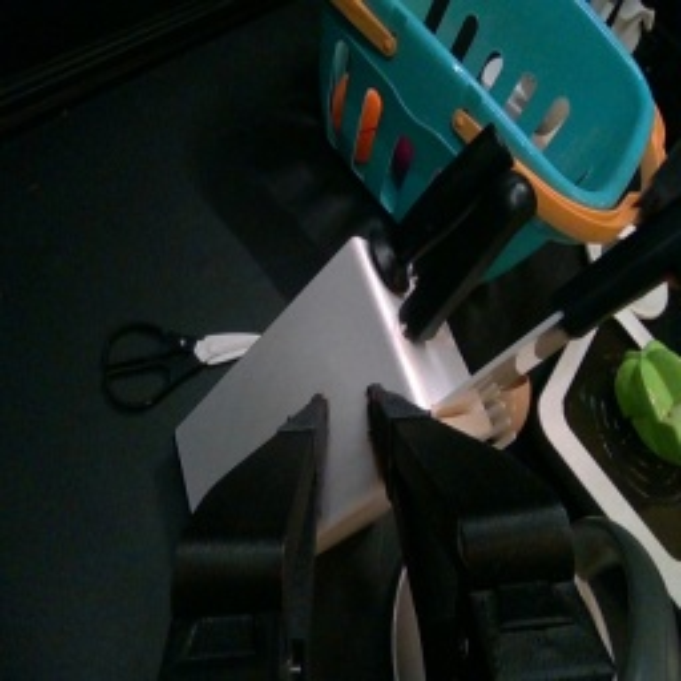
Q: Estimate the distance that separates the spot at (557,264) and the spot at (583,429). Give it in cm. No need to be exact.
A: About 14 centimeters.
Q: Which of these is closer to the viewer: the spot at (230,597) or the spot at (325,581)?
A: The spot at (230,597).
Q: Camera-wise, the spot at (17,605) or the spot at (163,107), which is closer?
A: The spot at (17,605).
Q: Which one is more in the foreground, the spot at (583,429) or the spot at (557,264)?
A: The spot at (583,429).
Q: what is distance between the spot at (325,581) and the spot at (17,605)
Give it in cm. No need to be exact.
A: About 15 centimeters.
